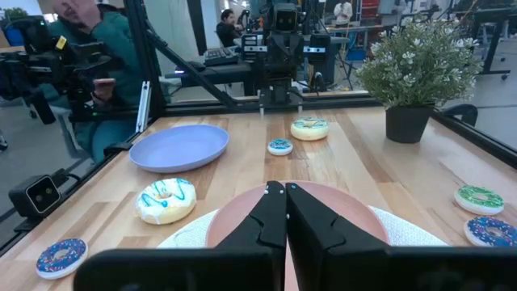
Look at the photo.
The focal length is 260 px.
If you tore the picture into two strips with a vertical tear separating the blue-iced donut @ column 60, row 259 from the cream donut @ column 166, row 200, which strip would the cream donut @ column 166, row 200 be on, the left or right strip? Right
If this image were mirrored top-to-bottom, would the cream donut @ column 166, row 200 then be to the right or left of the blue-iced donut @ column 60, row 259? Right
